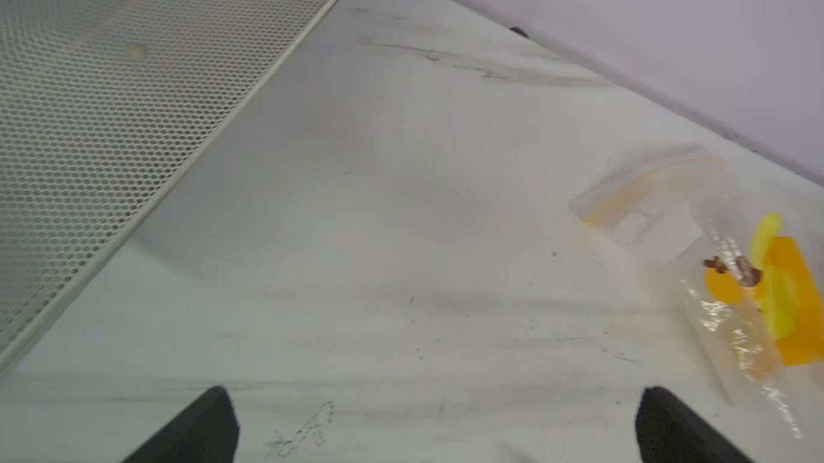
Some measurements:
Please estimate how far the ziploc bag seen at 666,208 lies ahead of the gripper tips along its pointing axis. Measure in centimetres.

22.4 cm

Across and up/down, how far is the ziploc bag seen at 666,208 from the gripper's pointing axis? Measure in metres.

0.182 m to the right; 0.080 m down

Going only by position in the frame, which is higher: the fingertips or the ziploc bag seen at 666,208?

the ziploc bag seen at 666,208

